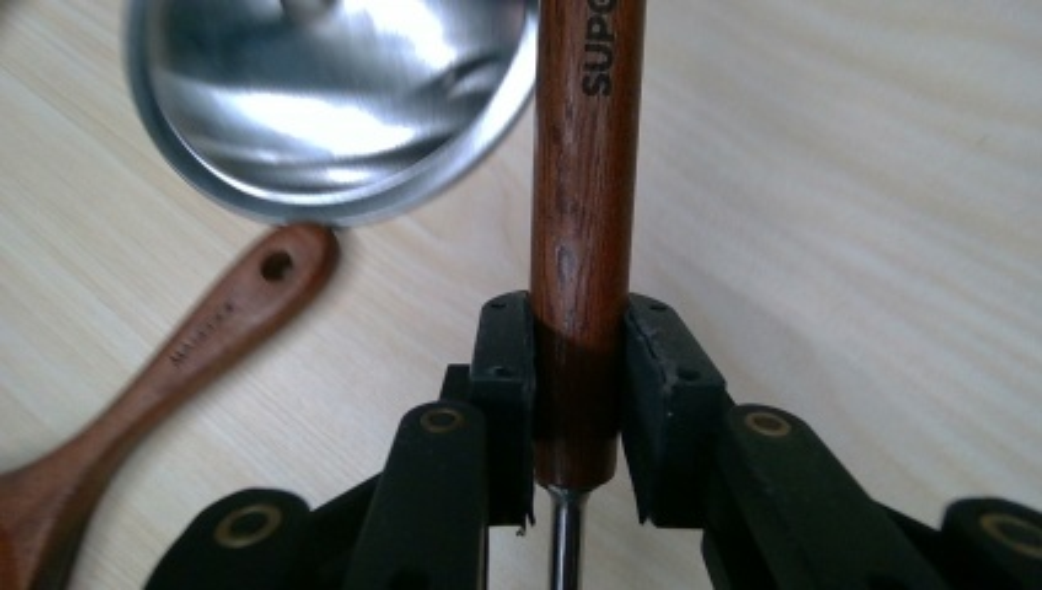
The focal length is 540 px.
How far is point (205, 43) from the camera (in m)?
0.174
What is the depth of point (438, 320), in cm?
16.2
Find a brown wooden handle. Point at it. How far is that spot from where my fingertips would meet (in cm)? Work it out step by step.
Where the fingertips would meet: at (562, 326), depth: about 11.2 cm
Brown wooden handle: at (591, 30), depth: about 7.9 cm
Ahead = object depth - fingertip depth = 7.9 - 11.2 = -3.3 cm
Right of the fingertips: about 0.2 cm
Down from the fingertips: about -4.6 cm
Straight-line distance = sqrt(ahead^2 + right^2 + down^2) = sqrt((-3.3)^2 + 0.2^2 + (-4.6)^2) = 5.7 cm
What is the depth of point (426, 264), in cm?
16.4
